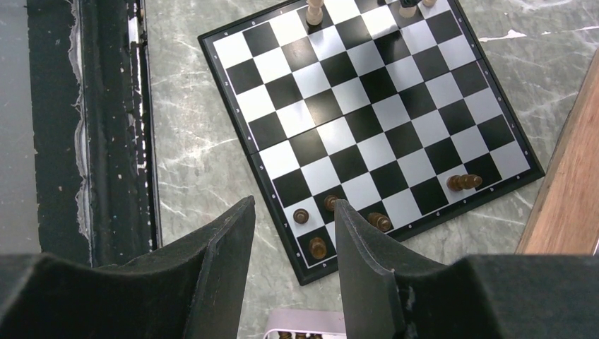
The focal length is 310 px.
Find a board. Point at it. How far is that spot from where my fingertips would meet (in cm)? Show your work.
Where the fingertips would meet: pixel (293, 206), depth ≈ 14.9 cm
Board: pixel (369, 107), depth ≈ 32.2 cm
Forward = object depth - fingertip depth = 32.2 - 14.9 = 17.3 cm
Right of the fingertips ≈ 7.3 cm
Down from the fingertips ≈ -8.2 cm
Total distance = sqrt(forward^2 + right^2 + down^2) = sqrt(17.3^2 + 7.3^2 + (-8.2)^2) = 20.5 cm
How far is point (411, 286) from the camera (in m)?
0.04
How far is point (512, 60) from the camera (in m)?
0.35
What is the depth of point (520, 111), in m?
0.34
